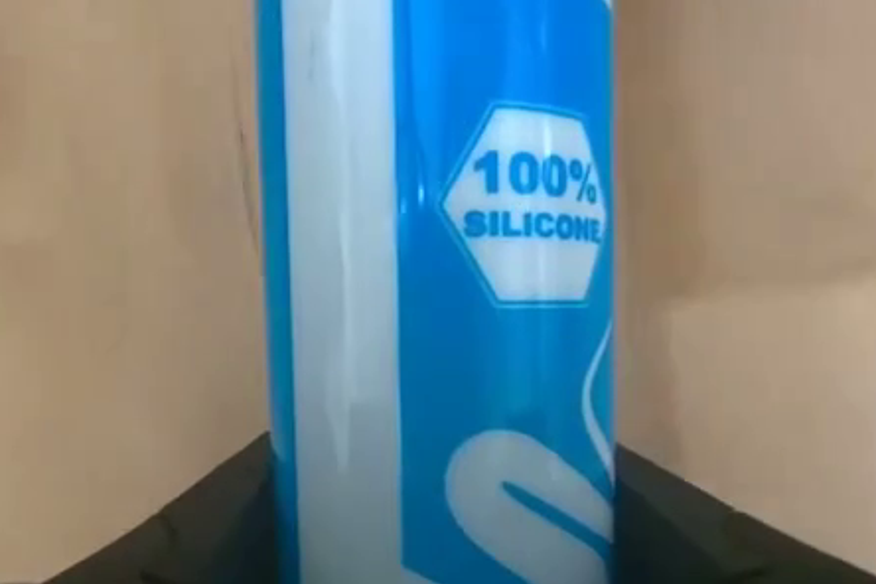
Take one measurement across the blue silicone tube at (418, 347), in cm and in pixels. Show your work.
True size ≈ 4.2 cm
Edges: (267, 347), (612, 347)
Size in the image = 612 − 267 = 345 px
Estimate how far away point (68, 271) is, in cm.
14.4
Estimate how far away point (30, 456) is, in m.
0.145
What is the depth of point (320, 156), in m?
0.072
